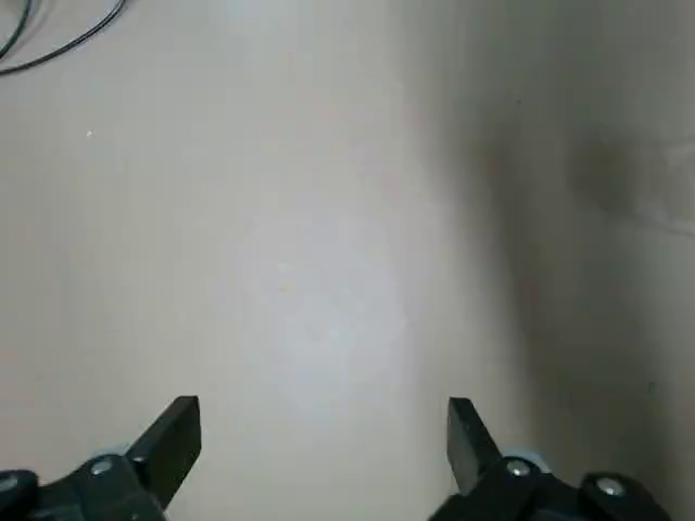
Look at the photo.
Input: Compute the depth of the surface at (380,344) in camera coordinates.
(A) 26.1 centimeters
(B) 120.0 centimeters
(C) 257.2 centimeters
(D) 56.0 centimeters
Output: D
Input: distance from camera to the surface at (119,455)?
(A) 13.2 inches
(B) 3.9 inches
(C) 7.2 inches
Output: B
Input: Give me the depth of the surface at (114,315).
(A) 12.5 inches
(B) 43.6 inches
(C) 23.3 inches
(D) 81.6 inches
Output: C
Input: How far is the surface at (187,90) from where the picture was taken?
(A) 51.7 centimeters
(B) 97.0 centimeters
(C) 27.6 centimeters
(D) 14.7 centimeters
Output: A
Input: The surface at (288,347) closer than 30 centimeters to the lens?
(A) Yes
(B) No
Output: B
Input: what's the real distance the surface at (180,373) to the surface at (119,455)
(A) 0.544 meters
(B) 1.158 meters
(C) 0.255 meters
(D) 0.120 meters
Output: A
